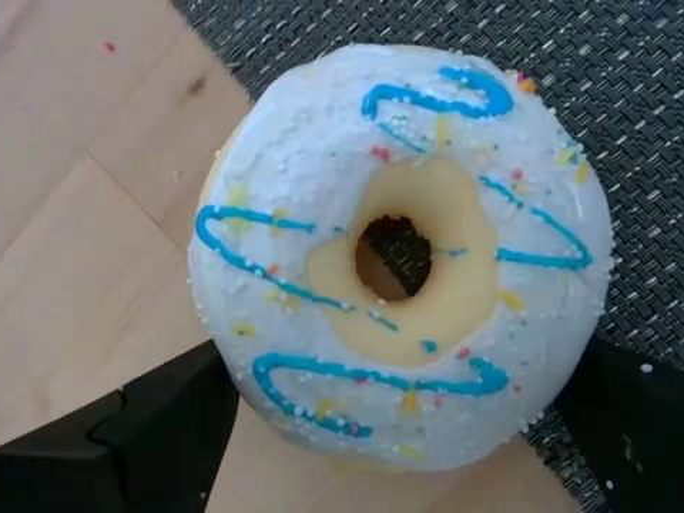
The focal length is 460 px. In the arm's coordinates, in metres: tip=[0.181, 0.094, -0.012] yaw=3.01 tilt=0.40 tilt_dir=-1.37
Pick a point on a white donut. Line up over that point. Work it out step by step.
White donut: at (405, 257)
Where the gripper would land: (392, 342)
Error right in the image ≈ 0.002 m
Error up in the image ≈ 0.020 m
Image right, in the arm's axes = (cos(yaw), sin(yaw)) = (cos(3.01), sin(3.01)) = (-0.991, 0.131)
Image up, in the arm's axes = (-sin(yaw), cos(yaw)) = (-0.131, -0.991)
Move = error right × image right + error up × image up = 0.002 × (-0.991, 0.131) + 0.020 × (-0.131, -0.991) = (-0.005, -0.020) m
New position = tip + move = (0.181, 0.094) + (-0.005, -0.020) = (0.176, 0.074) m
Distance to move = √((-0.005)² + (-0.020)²) = 0.021 m
Lined up already (within 0.02 m)? 0.021 ≥ 0.02, so no
